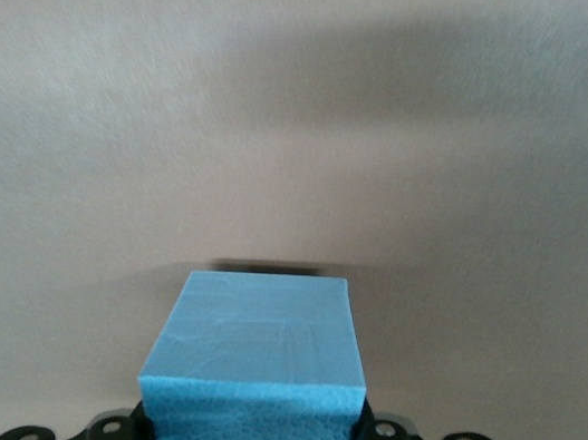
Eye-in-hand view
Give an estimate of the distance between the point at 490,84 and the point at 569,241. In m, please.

Around 0.071 m

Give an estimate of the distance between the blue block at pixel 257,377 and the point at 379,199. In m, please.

Around 0.086 m

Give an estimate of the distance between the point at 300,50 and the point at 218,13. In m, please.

Around 0.030 m

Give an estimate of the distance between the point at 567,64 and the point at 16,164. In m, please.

Around 0.204 m

